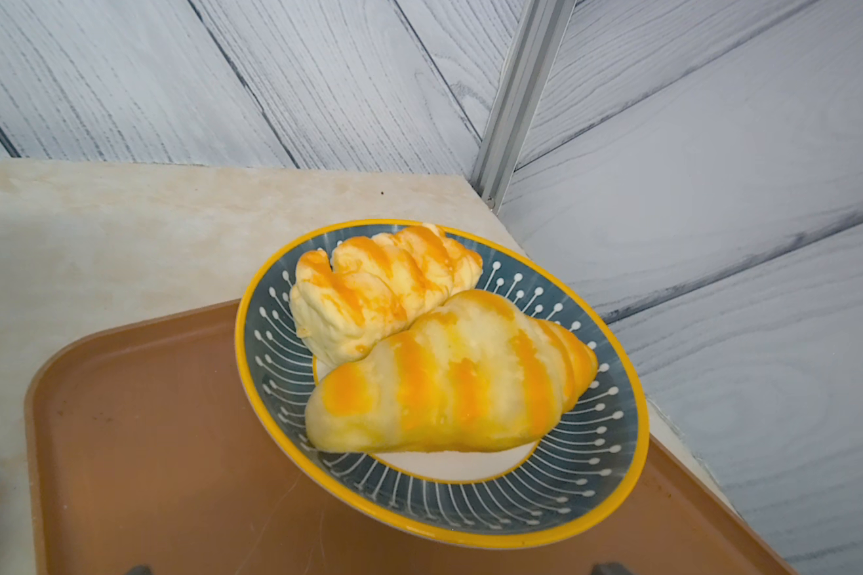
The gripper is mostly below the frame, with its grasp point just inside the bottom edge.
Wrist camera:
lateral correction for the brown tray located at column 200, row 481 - Left.
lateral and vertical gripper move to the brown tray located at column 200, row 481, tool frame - 7.5 centimetres to the left; 4.9 centimetres down.
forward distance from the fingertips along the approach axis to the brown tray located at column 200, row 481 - 7.2 centimetres.
